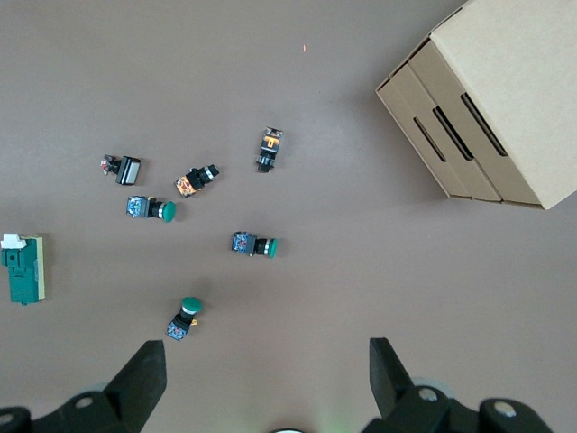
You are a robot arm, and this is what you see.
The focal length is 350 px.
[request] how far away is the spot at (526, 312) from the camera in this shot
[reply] 26.7 inches
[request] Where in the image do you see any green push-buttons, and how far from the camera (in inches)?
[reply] (254, 244), 25.0 inches
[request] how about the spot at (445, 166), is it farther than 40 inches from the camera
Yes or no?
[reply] No
